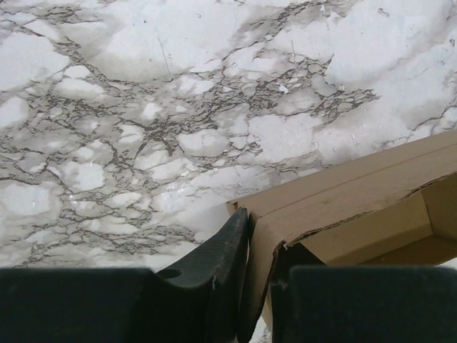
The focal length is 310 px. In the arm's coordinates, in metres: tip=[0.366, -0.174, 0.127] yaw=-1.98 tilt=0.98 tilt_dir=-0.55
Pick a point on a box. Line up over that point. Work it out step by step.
Box: pixel (408, 212)
Going straight down, the gripper lands at: (234, 210)
Offset right in the picture ≈ 0.155 m
Offset up in the picture ≈ -0.004 m
Picture right, in the arm's axes = (cos(yaw), sin(yaw)) = (cos(-1.98), sin(-1.98)) = (-0.398, -0.917)
Picture up, in the arm's axes = (-sin(yaw), cos(yaw)) = (0.917, -0.398)
Move = offset right · picture right + offset up · picture up = 0.155 · (-0.398, -0.917) + (-0.004) · (0.917, -0.398) = (-0.065, -0.141) m
New position = tip + move = (0.366, -0.174) + (-0.065, -0.141) = (0.301, -0.315) m
Distance to move = √((-0.065)² + (-0.141)²) = 0.155 m
Lined up before moving (within 0.02 m)? 0.155 ≥ 0.02, so no
